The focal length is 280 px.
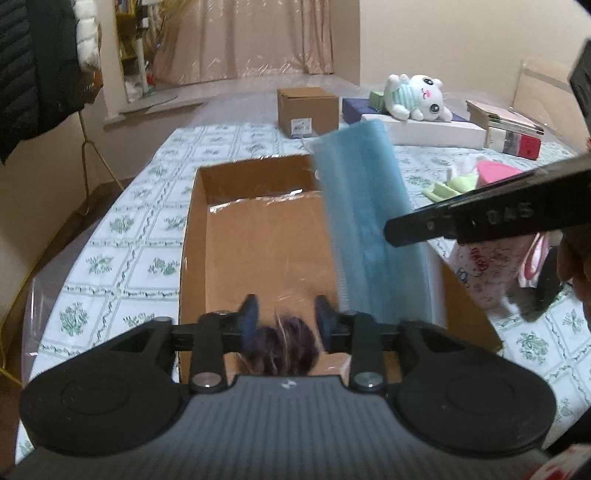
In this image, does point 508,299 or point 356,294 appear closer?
point 356,294

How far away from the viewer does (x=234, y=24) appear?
5.223 feet

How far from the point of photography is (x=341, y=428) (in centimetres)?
4.4

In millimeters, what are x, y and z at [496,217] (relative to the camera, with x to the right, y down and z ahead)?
(85, -6, 89)

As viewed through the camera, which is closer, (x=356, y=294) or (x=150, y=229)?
(x=356, y=294)

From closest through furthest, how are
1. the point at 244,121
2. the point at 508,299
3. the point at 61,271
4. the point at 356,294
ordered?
the point at 356,294 → the point at 508,299 → the point at 61,271 → the point at 244,121

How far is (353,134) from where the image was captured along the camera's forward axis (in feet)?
0.61

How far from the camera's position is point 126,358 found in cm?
6.2

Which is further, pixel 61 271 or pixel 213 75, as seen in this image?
pixel 213 75

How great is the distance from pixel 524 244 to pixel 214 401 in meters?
0.27

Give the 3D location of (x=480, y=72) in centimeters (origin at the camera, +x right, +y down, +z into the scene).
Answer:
(121.5, -102.1, 119.9)

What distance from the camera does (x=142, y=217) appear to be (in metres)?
0.38

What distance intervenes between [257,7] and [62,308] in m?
2.18

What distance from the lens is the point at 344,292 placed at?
205mm

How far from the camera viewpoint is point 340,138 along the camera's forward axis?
0.19 meters

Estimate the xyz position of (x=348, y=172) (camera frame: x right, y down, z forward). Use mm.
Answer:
(43, -44, 193)

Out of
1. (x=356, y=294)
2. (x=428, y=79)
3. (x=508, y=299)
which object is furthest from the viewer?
(x=428, y=79)

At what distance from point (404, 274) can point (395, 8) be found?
156.3cm

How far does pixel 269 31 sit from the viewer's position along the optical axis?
65.45 inches

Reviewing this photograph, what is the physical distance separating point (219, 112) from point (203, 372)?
93.8 cm

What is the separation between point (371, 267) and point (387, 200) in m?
0.05

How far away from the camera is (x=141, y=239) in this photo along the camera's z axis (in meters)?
0.34

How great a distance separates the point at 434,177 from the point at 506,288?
298mm
